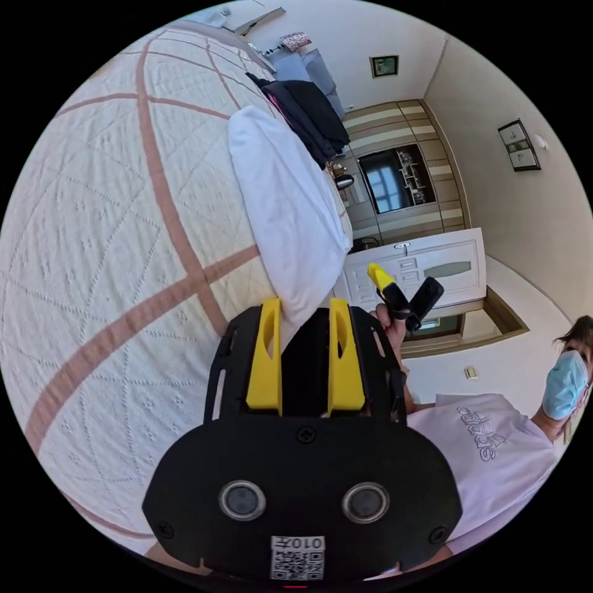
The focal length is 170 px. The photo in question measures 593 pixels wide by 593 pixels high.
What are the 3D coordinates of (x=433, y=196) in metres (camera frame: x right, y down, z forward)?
(2.441, -1.908, 2.185)

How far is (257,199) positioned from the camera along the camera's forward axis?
6.16 inches

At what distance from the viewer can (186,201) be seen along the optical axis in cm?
9.2

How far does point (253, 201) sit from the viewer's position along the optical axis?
0.151 m

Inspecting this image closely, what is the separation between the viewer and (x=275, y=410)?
61mm

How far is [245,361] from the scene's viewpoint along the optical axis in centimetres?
7.7

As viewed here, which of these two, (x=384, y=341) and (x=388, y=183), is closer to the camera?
(x=384, y=341)

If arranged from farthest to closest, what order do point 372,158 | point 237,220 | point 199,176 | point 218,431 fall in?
point 372,158 → point 237,220 → point 199,176 → point 218,431

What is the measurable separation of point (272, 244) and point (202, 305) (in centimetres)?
10.1

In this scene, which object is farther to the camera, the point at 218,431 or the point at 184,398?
the point at 184,398

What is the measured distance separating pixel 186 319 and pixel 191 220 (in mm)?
65

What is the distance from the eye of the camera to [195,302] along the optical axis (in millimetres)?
94

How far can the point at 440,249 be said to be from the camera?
1.432 metres

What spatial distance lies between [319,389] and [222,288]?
311 mm

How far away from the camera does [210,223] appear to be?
0.109 metres

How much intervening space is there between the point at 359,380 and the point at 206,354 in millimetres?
89

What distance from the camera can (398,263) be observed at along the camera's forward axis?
1698 millimetres

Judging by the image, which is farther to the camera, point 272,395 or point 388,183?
point 388,183

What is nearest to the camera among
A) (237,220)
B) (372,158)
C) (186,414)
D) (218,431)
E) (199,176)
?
(218,431)

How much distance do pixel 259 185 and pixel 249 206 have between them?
37mm

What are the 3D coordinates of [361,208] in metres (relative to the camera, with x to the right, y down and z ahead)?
(1.155, -1.721, 2.776)

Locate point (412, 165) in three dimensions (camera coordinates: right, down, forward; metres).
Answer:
(2.028, -2.435, 2.087)

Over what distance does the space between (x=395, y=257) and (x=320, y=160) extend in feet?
5.320
